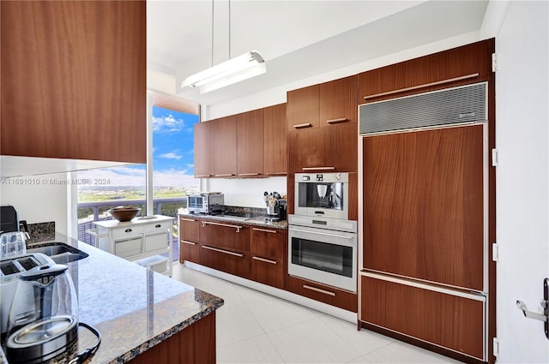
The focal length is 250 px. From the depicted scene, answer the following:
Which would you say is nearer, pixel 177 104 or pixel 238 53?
pixel 238 53

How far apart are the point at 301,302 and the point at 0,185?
2904 millimetres

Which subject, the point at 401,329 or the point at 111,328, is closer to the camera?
the point at 111,328

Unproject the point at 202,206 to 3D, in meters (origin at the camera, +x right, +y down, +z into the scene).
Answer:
(-1.11, 0.38, 3.93)

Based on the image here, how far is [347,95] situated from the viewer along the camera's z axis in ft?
8.04

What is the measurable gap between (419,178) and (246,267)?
2223mm

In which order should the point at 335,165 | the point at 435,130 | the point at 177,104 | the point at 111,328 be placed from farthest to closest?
1. the point at 177,104
2. the point at 335,165
3. the point at 435,130
4. the point at 111,328

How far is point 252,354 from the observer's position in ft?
6.68

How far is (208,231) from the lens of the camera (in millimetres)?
3682

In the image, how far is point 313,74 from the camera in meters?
3.33

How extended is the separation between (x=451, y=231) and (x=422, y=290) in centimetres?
53

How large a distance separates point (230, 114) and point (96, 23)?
3869 mm

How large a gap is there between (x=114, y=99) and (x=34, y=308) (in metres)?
0.68

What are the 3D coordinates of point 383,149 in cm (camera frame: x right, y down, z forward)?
(95, -28, 221)

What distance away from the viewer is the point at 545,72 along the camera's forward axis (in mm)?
890

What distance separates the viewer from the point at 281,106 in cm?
319

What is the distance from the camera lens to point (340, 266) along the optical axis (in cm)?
247

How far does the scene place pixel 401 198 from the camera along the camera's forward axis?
2.13 meters

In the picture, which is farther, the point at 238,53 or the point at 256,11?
the point at 238,53

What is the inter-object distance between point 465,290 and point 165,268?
2.88m

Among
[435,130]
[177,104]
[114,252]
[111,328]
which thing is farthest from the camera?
[177,104]

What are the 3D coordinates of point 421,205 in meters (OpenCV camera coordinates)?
(1.18, 0.19, 2.04)

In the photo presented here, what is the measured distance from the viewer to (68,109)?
0.49 meters
